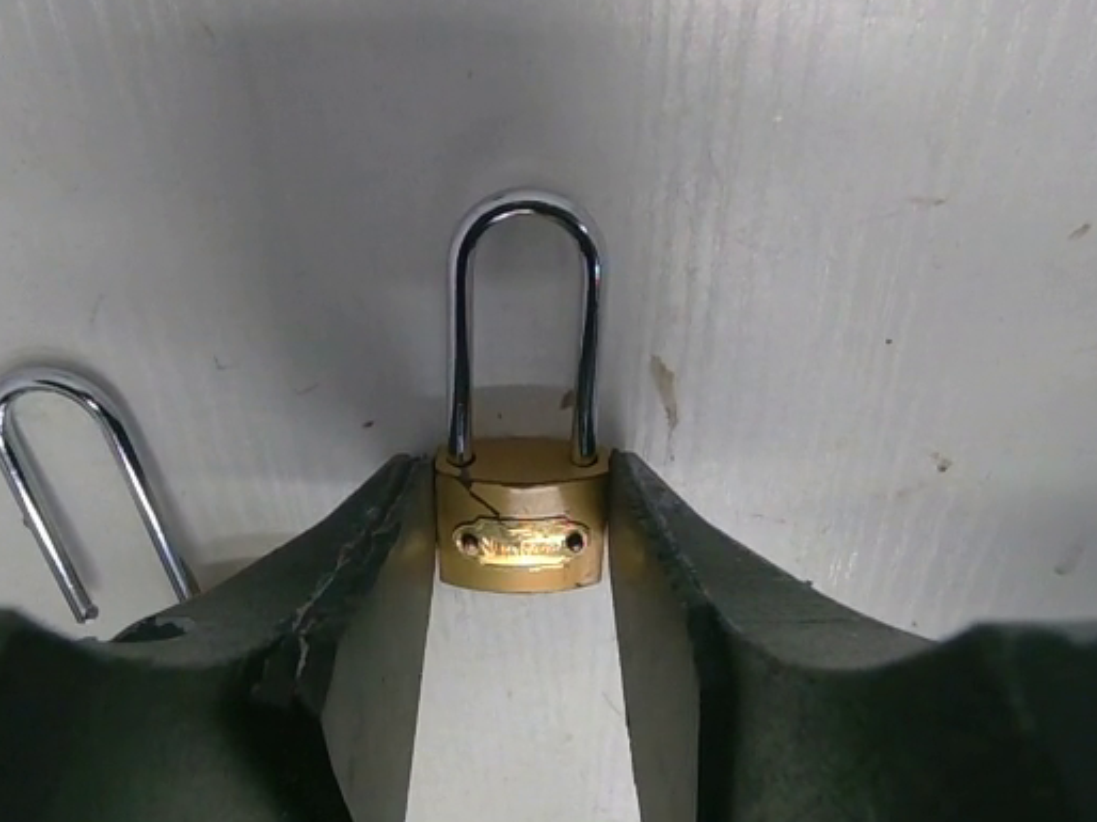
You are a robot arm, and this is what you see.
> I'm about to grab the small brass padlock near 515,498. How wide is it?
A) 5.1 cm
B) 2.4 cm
B
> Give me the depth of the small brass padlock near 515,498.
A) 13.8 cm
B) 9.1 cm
A
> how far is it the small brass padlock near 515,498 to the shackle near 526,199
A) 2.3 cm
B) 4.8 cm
B
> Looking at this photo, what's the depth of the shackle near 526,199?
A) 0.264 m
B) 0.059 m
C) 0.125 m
C
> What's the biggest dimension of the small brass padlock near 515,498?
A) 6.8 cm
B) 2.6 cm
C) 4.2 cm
A
